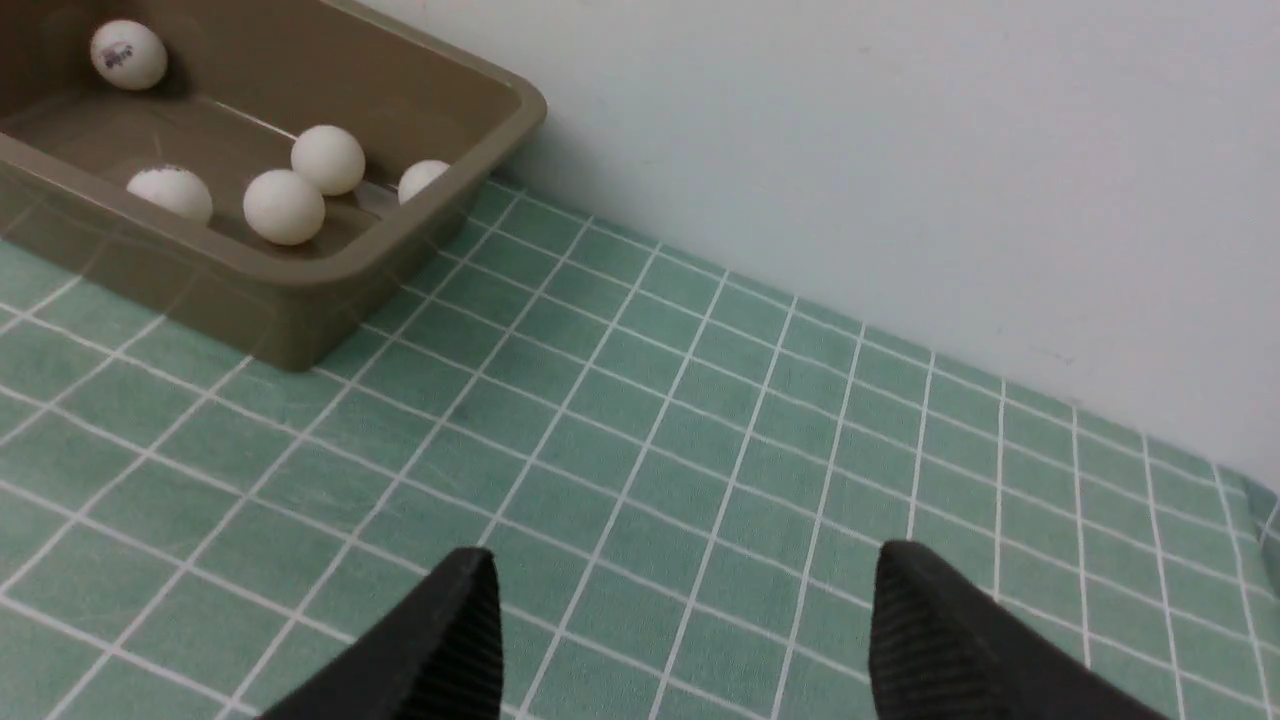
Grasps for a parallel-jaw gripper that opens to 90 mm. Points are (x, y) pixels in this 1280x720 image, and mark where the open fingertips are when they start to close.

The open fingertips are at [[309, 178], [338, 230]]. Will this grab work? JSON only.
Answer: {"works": false, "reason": "slips"}

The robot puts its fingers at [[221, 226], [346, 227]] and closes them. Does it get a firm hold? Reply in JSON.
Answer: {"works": true}

